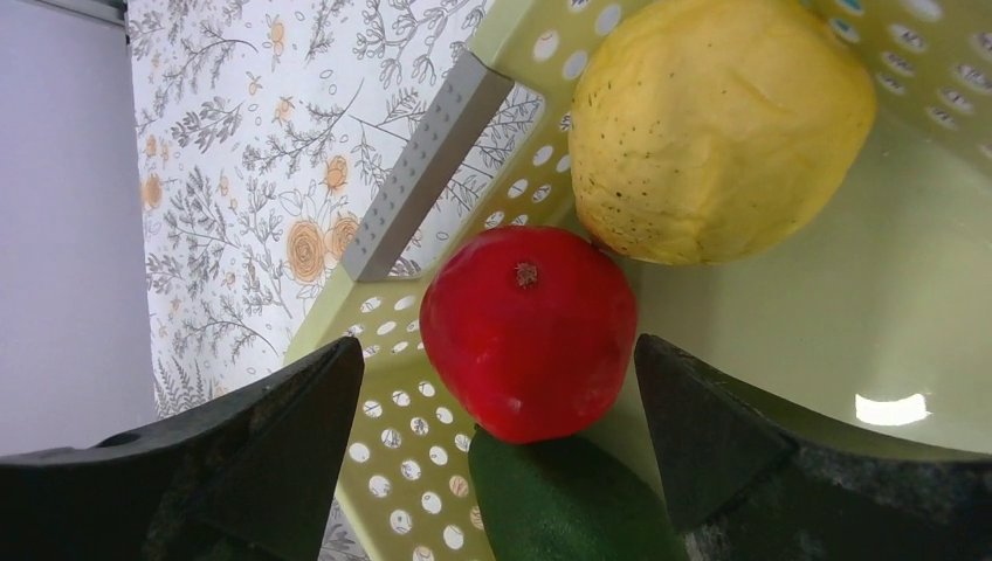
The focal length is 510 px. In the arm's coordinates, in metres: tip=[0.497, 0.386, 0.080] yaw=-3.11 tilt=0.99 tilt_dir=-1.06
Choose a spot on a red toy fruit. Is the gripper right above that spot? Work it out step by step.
Red toy fruit: pixel (528, 306)
Spot straight below the gripper: (498, 348)
Offset right in the image ≈ 0.010 m
Offset up in the image ≈ 0.013 m
Image right, in the arm's axes = (cos(yaw), sin(yaw)) = (cos(-3.11), sin(-3.11)) = (-1.000, -0.032)
Image up, in the arm's axes = (-sin(yaw), cos(yaw)) = (0.032, -1.000)
Move = offset right · image right + offset up · image up = 0.010 · (-1.000, -0.032) + 0.013 · (0.032, -1.000) = (-0.010, -0.013) m
Target = tip + move = (0.497, 0.386) + (-0.010, -0.013) = (0.487, 0.373) m
Length of the move = √((-0.010)² + (-0.013)²) = 0.016 m
Lined up (within 0.02 m)? 0.016 < 0.02, so yes
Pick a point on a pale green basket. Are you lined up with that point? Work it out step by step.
Pale green basket: pixel (841, 320)
Spot straight below the gripper: (498, 348)
Offset right in the image ≈ 0.083 m
Offset up in the image ≈ 0.006 m
Image right, in the arm's axes = (cos(yaw), sin(yaw)) = (cos(-3.11), sin(-3.11)) = (-1.000, -0.032)
Image up, in the arm's axes = (-sin(yaw), cos(yaw)) = (0.032, -1.000)
Move = offset right · image right + offset up · image up = 0.083 · (-1.000, -0.032) + 0.006 · (0.032, -1.000) = (-0.083, -0.009) m
Target = tip + move = (0.497, 0.386) + (-0.083, -0.009) = (0.414, 0.377) m
Length of the move = √((-0.083)² + (-0.009)²) = 0.083 m
Lined up (within 0.02 m)? 0.083 ≥ 0.02, so no
